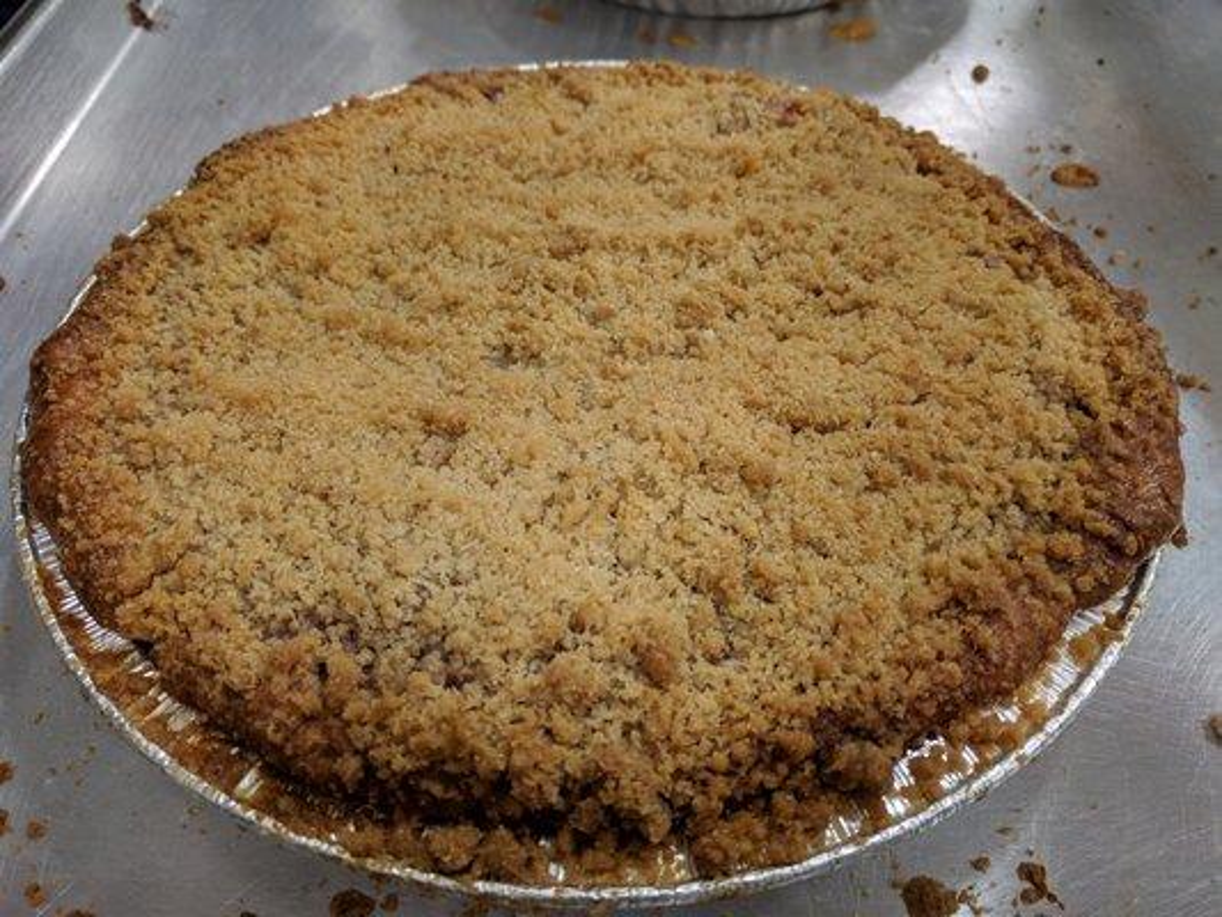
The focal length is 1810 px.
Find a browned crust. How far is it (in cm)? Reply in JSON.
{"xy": [831, 743], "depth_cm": 35.1}
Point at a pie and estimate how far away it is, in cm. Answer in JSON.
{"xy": [601, 450], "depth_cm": 38.6}
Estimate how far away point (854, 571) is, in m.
0.368
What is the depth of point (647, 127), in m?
0.451
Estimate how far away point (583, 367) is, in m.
0.400
